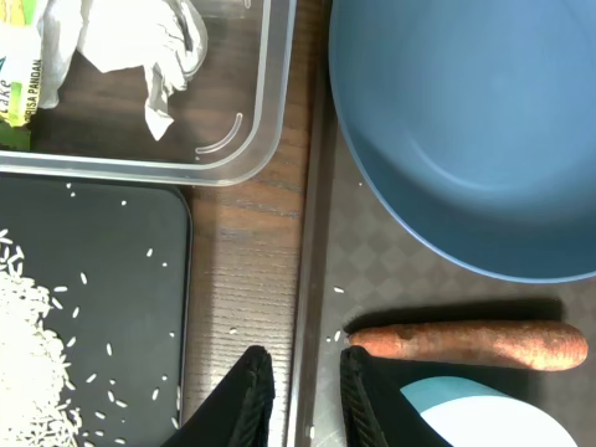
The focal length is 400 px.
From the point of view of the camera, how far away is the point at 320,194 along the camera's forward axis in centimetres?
21.9

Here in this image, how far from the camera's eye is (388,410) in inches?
2.48

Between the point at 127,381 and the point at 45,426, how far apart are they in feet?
0.162

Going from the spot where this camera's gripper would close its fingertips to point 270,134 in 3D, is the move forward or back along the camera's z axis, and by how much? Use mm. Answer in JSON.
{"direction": "forward", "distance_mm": 25}

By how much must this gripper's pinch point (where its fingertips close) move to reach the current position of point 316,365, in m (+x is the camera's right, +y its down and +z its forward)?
(0.010, 0.046, 0.132)

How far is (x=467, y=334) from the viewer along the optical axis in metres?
0.213

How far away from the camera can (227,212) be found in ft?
0.716

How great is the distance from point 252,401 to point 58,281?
18.0 centimetres

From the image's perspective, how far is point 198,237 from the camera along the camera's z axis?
0.716ft

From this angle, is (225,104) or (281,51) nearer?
(281,51)

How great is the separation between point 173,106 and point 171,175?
10.5cm

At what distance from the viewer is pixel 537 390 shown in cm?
23.9

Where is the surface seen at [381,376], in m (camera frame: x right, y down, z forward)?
(0.016, 0.028, 0.074)

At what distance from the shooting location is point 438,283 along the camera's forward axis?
0.228m

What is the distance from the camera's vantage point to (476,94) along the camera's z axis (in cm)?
22.0

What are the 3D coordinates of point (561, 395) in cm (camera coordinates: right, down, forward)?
(16.0, 10.4, 24.1)

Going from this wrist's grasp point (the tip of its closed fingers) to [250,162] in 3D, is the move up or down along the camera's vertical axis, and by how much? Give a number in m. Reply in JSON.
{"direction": "up", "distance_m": 0.052}

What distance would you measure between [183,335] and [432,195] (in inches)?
6.12

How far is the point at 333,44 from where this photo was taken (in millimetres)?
165

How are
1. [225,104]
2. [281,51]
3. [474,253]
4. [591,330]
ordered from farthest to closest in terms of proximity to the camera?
[591,330] → [225,104] → [474,253] → [281,51]

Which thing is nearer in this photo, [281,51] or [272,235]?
[281,51]

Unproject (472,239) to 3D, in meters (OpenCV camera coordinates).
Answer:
(0.088, 0.008, 0.202)

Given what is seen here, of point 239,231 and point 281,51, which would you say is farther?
point 239,231

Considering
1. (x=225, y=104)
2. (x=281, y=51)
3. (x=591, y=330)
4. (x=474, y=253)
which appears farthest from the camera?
(x=591, y=330)

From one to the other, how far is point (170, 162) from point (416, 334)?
0.159 metres

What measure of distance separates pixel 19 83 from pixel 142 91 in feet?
0.187

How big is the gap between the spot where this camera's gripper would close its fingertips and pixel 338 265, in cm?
13.0
